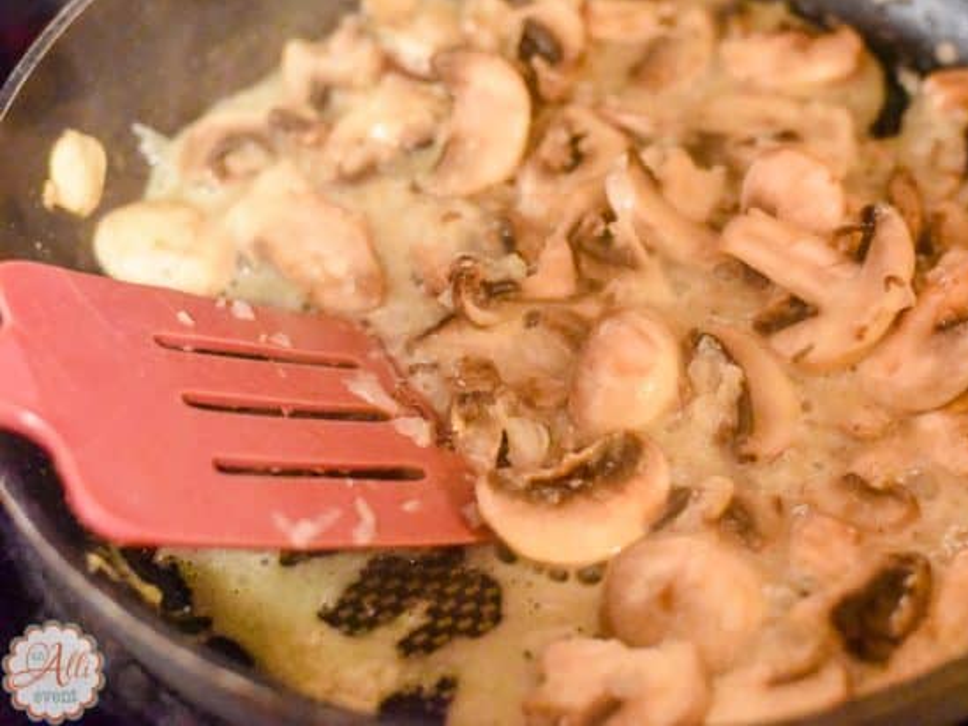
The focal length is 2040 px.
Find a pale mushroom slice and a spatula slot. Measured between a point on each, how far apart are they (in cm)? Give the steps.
Pale mushroom slice: at (579, 501), depth: about 42.0 cm
Spatula slot: at (321, 473), depth: about 42.8 cm
Gap in the image plane: about 5.4 cm
Depth gap = 42.8 - 42.0 = 0.8 cm
Distance = sqrt(gap in the image plane^2 + depth gap^2) = sqrt(5.4^2 + 0.8^2) = 5.5 cm
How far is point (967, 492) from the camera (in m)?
0.432
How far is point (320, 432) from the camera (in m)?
0.429
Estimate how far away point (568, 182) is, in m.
0.499
